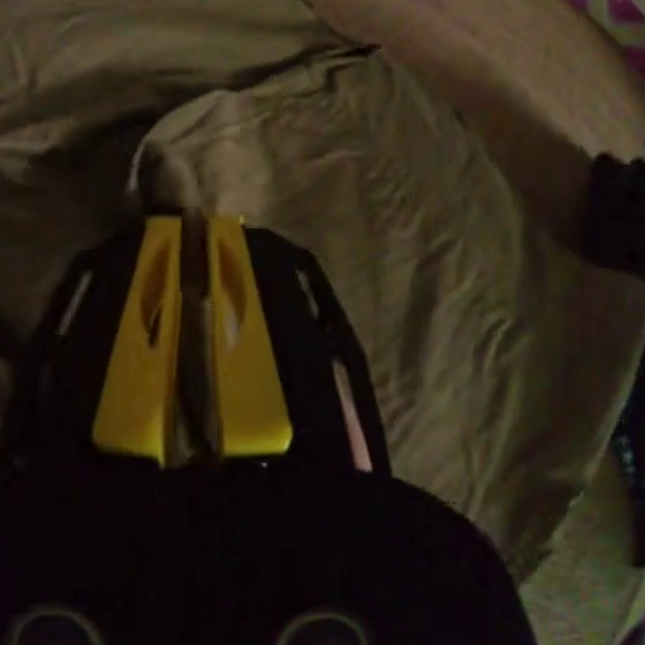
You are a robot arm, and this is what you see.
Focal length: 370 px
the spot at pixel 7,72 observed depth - 18.5 cm
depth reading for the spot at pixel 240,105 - 25.9 cm
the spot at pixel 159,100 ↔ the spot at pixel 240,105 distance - 6.6 cm
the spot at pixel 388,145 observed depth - 31.8 cm
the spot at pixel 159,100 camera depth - 23.7 cm
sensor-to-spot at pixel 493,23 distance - 60.8 cm
